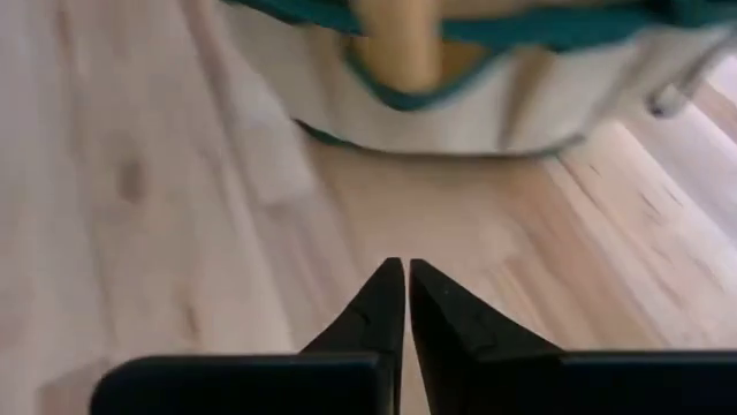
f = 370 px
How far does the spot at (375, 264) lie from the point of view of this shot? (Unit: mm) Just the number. 202
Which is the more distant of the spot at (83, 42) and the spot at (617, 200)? spot at (83, 42)
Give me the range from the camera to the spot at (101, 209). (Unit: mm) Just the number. 233
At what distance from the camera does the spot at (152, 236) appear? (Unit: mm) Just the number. 222
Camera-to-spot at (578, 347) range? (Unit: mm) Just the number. 176
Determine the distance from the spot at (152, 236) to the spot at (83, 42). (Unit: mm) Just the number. 196
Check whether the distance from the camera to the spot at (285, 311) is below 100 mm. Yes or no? no
